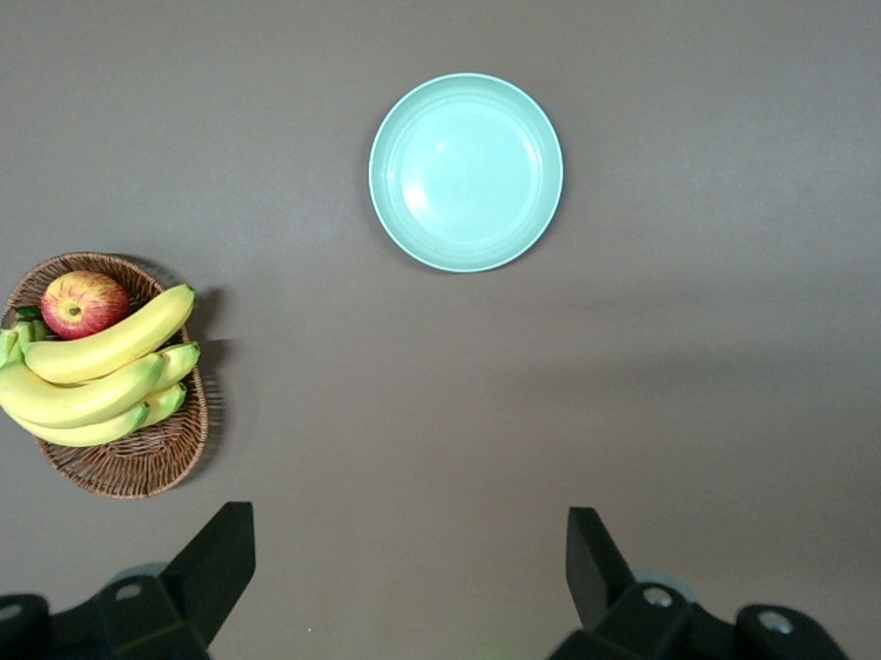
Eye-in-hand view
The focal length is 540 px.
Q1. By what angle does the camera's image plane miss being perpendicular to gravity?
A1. ~9°.

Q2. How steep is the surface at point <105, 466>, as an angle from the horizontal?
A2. ~30°.

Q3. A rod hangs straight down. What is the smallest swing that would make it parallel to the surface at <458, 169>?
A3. ~89°.

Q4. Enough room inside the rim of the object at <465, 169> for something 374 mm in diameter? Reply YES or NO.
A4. NO.

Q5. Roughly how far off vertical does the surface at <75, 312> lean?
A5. ~79°.

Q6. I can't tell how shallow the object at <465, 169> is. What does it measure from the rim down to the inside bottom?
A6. ~21 mm.

